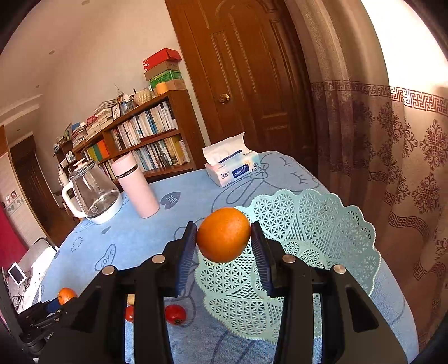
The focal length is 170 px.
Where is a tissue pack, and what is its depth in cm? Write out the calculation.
Location: (229, 158)
Edge pixels: (221, 141), (240, 177)
Size in the image = √((240 − 221)² + (177 − 141)²) = 41 px
Physical size ≈ 10.6 cm
Distance from the camera = focal length × physical size ÷ size in the image = 170 × 10.6 ÷ 41 = 44.0 cm
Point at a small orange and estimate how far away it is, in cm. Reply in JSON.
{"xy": [223, 235], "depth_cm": 10.9}
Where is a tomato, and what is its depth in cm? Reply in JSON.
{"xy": [175, 312], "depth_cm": 16.2}
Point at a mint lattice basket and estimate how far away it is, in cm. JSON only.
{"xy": [311, 224], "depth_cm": 23.0}
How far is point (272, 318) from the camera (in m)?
0.138
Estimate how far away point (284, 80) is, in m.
0.933
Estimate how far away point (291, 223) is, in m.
0.248
